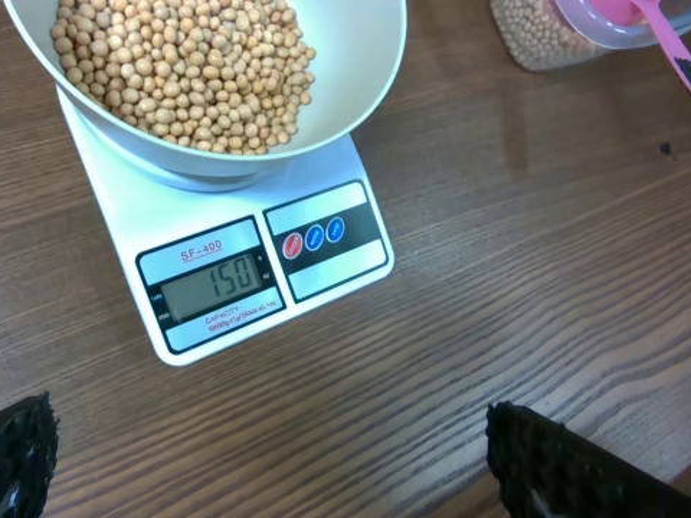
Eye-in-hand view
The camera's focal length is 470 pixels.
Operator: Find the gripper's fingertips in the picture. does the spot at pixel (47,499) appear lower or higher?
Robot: Lower
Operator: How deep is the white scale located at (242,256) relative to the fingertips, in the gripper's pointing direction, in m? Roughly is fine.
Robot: 0.16 m
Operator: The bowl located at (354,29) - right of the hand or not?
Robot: Yes
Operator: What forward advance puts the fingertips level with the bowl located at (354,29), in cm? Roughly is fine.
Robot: 20 cm
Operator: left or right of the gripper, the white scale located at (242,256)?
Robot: Left
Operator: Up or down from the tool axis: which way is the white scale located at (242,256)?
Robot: Down
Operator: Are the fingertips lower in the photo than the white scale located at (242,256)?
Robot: Yes
